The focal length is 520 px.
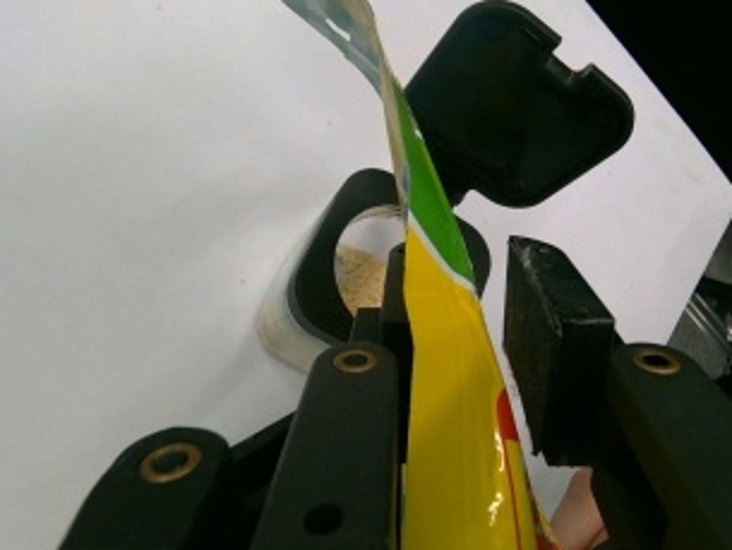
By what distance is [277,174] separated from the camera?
0.950ft

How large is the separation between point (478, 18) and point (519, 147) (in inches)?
2.06

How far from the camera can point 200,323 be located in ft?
0.840

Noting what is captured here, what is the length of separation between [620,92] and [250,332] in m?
0.193

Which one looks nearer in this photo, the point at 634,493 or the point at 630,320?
the point at 634,493

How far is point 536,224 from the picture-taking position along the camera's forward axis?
349mm

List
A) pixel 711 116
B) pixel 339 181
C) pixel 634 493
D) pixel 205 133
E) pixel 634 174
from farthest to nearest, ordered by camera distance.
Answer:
pixel 711 116, pixel 634 174, pixel 339 181, pixel 205 133, pixel 634 493

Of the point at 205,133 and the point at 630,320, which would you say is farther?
the point at 630,320

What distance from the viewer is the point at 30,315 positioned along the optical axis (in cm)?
23.3

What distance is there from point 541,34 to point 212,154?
0.180m

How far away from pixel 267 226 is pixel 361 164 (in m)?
0.070

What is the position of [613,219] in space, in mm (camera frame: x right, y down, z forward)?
(188, -42, 378)

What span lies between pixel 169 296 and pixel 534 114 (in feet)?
0.595

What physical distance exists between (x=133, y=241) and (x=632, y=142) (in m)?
0.373

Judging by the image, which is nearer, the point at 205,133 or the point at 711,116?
the point at 205,133

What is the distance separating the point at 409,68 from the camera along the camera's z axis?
343 mm

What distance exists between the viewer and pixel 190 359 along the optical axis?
250mm

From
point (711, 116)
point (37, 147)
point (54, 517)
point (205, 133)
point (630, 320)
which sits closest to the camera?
point (54, 517)

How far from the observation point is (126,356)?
0.241m

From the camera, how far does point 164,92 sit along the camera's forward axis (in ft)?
0.916

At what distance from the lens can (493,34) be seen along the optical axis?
16.5 centimetres

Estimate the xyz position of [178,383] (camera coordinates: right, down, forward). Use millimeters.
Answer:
(-84, 49, 246)

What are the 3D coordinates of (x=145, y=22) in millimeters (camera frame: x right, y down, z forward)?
(-115, -132, 285)
